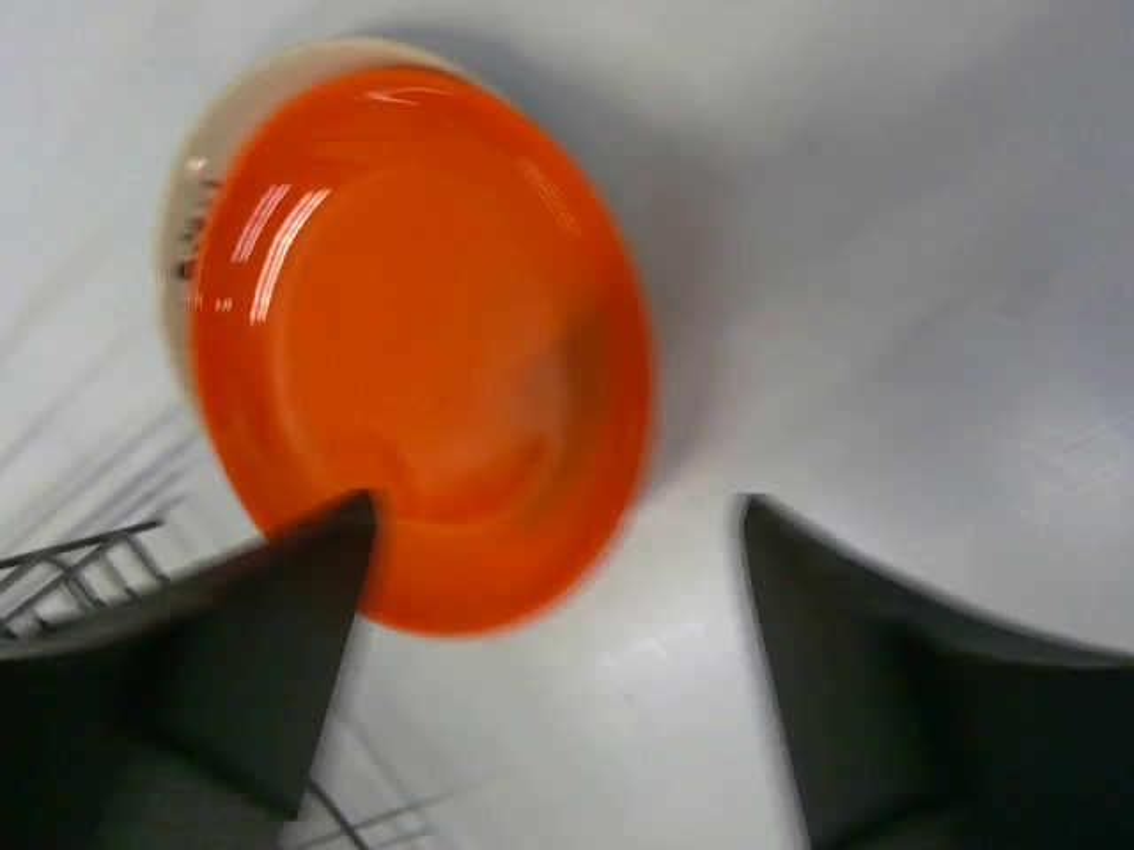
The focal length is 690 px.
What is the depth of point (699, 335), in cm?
19.7
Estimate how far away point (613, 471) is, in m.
0.199
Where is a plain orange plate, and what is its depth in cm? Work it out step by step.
Location: (419, 326)
Opposite edges: (307, 93), (535, 612)
Apparent size = sqrt((535 - 307)^2 + (612 - 93)^2) = 567 px
Physical size ≈ 16.2 cm
Distance from the camera = focal length * physical size / apparent size = 690 * 16.2 / 567 = 19.7 cm
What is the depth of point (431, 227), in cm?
19.9
